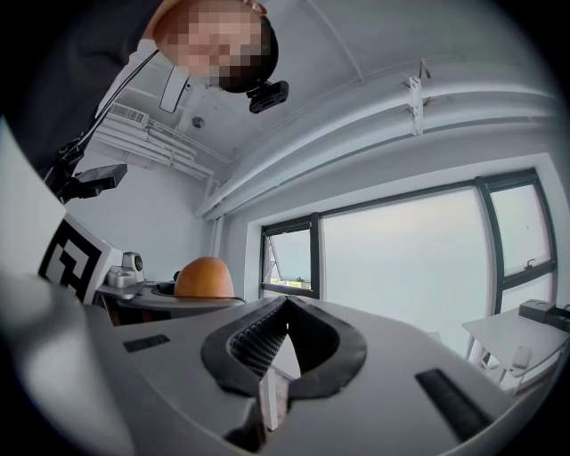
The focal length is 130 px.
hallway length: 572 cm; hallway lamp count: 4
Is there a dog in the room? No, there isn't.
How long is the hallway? The hallway is 572 cm long.
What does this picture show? A fisheye view over a gripper shows a pale room with a wide window, white ceiling pipes, tables, a rounded orange object and a person leaning in from above.
How far back from the lens is the point at (286, 198), in meters? Tell me briefly. Looks like 1.44 m.
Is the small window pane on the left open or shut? The small window pane on the left is open.
How far from the camera would you say the point at (207, 232) is, in meters? Tell me briefly. Close to 2.31 m.
